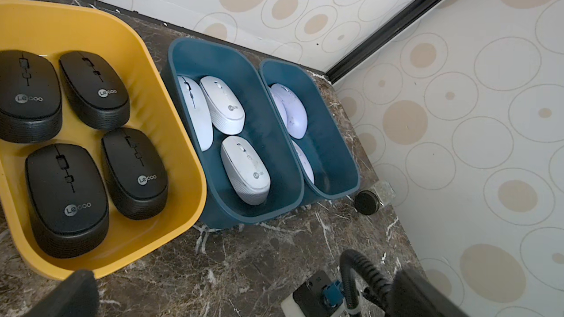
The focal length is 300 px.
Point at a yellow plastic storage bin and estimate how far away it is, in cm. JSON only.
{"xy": [46, 28], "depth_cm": 30.9}
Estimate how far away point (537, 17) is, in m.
0.575
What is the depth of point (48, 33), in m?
0.315
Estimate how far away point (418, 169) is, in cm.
71.4
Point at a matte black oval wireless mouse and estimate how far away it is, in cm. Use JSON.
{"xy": [96, 94], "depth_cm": 31.6}
